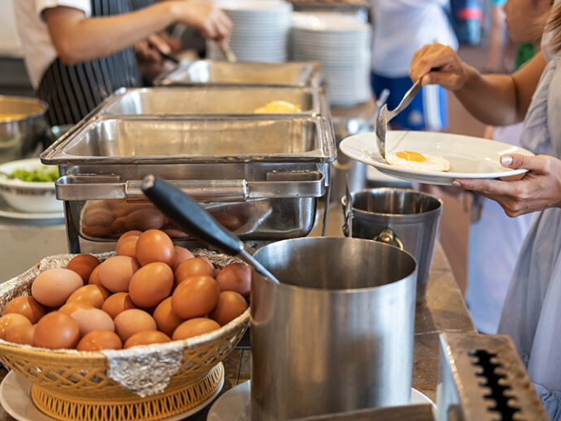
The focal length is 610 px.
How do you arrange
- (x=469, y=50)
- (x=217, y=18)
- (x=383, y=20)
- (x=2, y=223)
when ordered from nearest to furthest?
(x=2, y=223) → (x=217, y=18) → (x=383, y=20) → (x=469, y=50)

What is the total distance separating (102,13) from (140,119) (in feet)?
2.58

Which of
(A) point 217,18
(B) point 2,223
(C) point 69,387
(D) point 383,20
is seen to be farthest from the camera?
(D) point 383,20

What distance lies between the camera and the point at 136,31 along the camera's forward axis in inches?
67.1

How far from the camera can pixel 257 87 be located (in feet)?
5.31

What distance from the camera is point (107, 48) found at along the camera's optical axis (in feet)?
5.56

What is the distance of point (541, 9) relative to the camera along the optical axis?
1482 mm

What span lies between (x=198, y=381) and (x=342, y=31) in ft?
6.65

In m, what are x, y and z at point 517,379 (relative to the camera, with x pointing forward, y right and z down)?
(0.51, 0.20, 0.14)

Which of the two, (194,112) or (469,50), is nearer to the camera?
(194,112)

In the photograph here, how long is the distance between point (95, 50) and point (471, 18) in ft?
19.8

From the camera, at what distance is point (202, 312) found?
72 cm

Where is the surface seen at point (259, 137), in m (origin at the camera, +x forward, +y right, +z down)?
(1.20, -0.04, -0.14)

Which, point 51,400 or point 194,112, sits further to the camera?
point 194,112

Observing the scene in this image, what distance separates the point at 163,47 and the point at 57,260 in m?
1.58

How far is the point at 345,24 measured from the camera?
2.71m

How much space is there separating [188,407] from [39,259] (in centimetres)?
77

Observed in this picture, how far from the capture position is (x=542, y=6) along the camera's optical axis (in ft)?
4.85

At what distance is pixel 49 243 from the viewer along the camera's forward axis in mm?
1369

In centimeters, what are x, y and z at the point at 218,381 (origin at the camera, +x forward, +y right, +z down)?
(79, -8, 22)

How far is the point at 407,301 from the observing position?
608mm

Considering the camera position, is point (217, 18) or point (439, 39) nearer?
point (217, 18)

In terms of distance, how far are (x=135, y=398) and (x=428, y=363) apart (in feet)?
1.36
